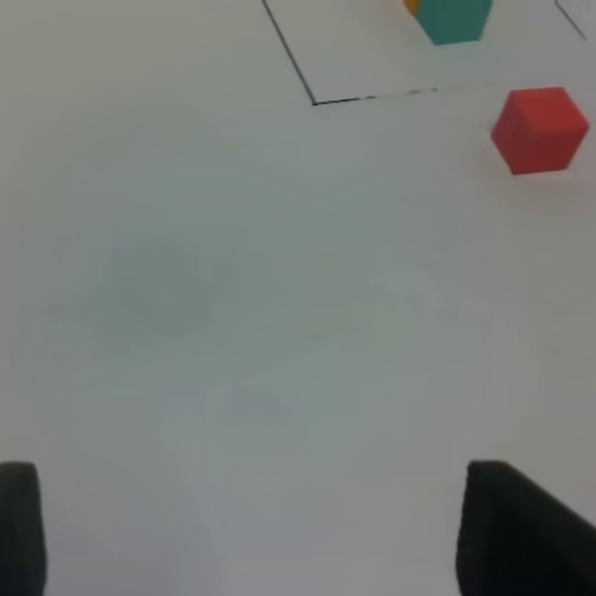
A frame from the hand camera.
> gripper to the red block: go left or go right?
right
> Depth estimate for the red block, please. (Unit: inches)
18.5 inches
